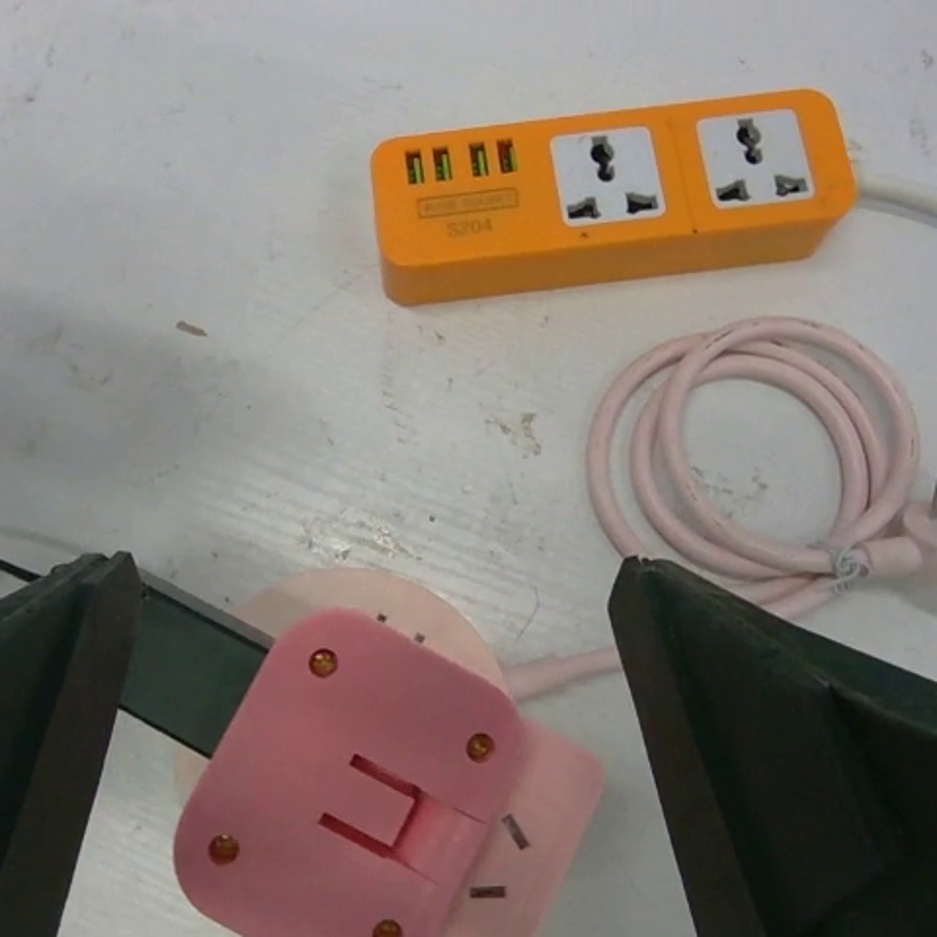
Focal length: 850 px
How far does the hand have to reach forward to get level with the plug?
I'd say 1.3 centimetres.
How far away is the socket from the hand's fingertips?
The fingertips are 4.5 centimetres from the socket.
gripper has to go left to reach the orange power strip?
no
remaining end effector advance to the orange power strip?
Estimated 16.9 centimetres.
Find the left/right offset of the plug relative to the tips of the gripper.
Just about 4.5 centimetres to the left.
